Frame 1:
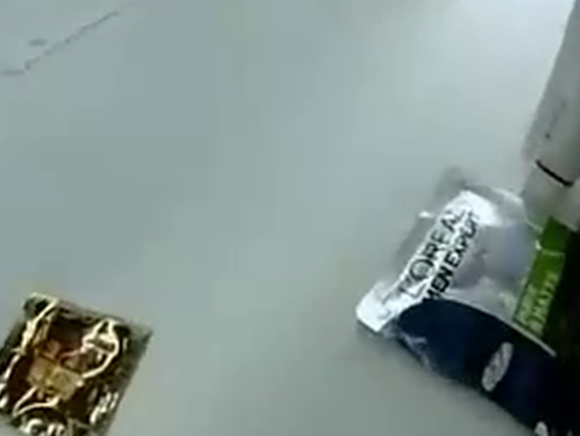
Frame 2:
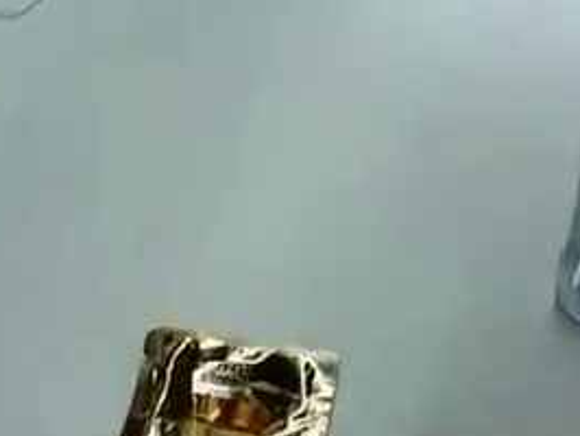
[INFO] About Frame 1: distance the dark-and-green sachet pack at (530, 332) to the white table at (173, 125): 228 mm
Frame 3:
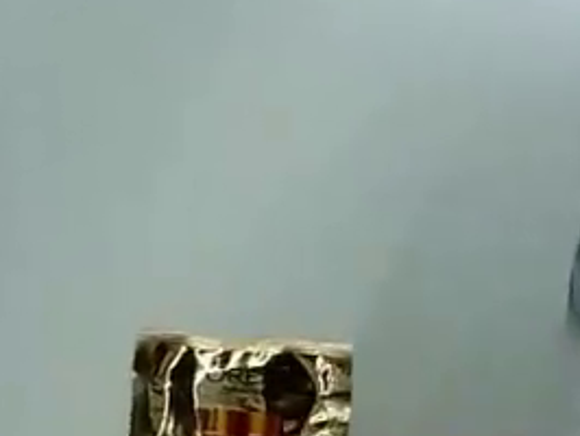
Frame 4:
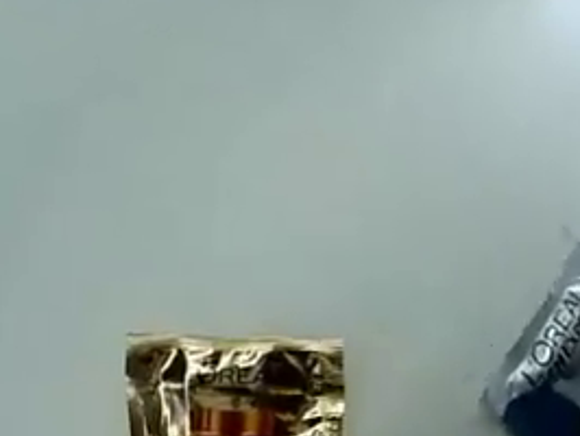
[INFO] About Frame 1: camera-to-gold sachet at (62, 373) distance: 170 mm
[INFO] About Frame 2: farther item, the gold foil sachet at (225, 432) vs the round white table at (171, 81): the round white table
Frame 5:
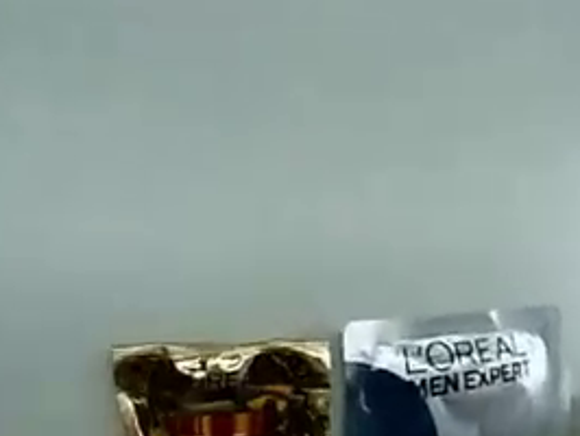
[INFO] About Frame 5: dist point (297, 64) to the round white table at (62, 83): 94 mm
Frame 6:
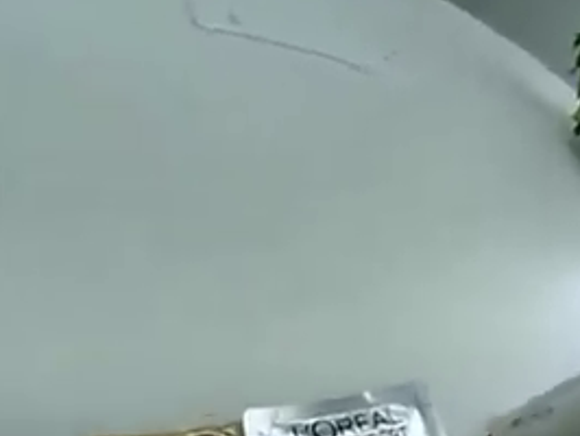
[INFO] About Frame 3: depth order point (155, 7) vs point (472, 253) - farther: point (155, 7)
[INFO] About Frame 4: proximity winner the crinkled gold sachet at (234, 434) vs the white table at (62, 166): the crinkled gold sachet
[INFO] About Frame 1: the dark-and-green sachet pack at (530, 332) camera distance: 188 mm
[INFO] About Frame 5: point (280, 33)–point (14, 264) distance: 141 mm
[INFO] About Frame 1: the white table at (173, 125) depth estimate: 273 mm
